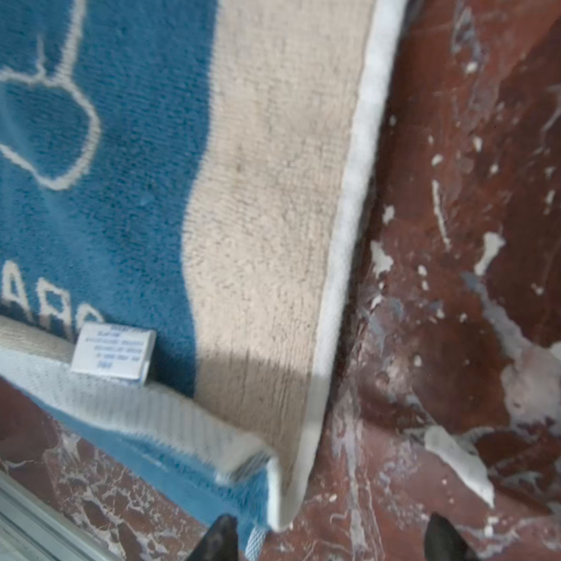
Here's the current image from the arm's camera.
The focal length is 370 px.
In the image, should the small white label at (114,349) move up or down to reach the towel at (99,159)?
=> up
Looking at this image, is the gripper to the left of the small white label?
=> no
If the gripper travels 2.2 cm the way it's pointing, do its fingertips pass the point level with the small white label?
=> no
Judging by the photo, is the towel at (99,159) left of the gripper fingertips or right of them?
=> left
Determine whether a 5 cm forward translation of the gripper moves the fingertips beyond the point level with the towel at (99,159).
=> no
